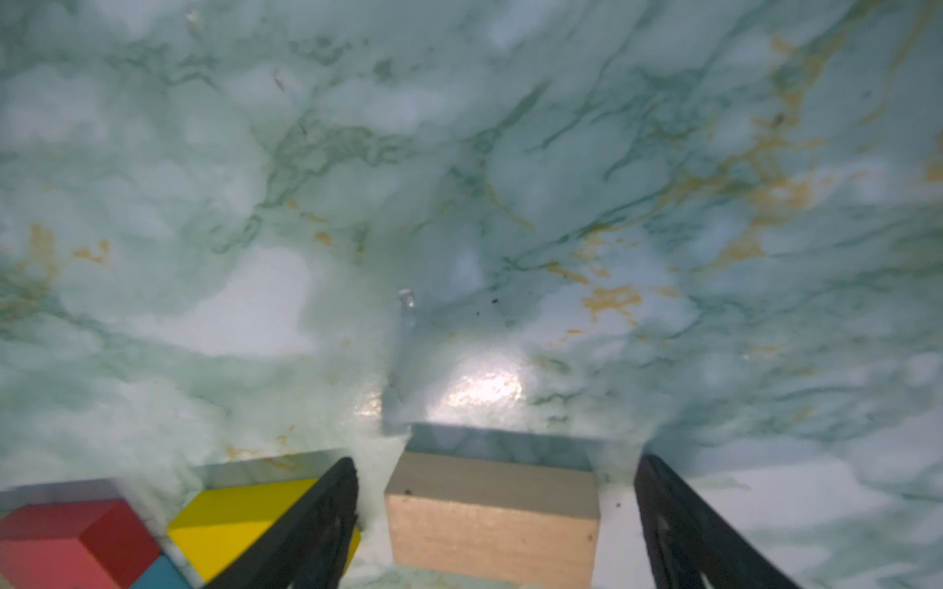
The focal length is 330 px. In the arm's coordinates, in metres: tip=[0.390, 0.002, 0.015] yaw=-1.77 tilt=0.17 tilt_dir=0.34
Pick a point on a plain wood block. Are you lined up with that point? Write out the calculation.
Plain wood block: at (492, 515)
Going straight down, the gripper lands at: (491, 476)
Error right in the image: about 0.001 m
Error up in the image: about -0.005 m
Image right, in the arm's axes = (cos(yaw), sin(yaw)) = (cos(-1.77), sin(-1.77)) = (-0.198, -0.980)
Image up, in the arm's axes = (-sin(yaw), cos(yaw)) = (0.980, -0.198)
Move = error right * image right + error up * image up = 0.001 * (-0.198, -0.980) + (-0.005) * (0.980, -0.198) = (-0.005, 0.000) m
New position = tip + move = (0.390, 0.002) + (-0.005, 0.000) = (0.385, 0.002) m
Length of the move = sqrt((-0.005)^2 + 0.000^2) = 0.005 m
Lined up (within 0.02 m)? 0.005 < 0.02, so yes
